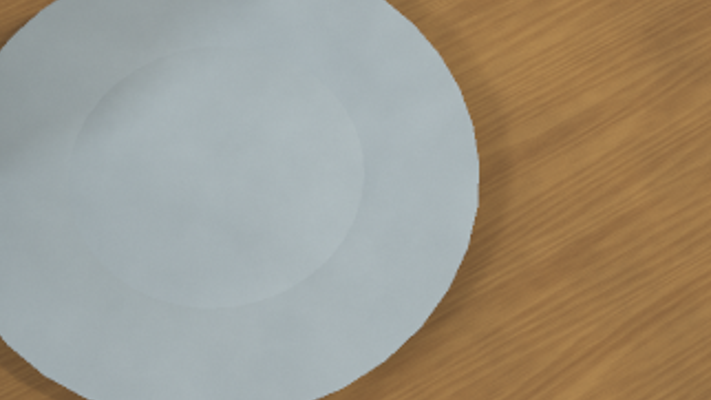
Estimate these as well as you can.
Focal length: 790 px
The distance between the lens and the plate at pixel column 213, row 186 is 36.5 centimeters.
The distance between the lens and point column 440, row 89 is 38.5 centimeters.
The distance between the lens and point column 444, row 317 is 35.0 centimeters.
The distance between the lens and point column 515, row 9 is 42.9 centimeters.
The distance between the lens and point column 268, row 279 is 34.7 centimeters.
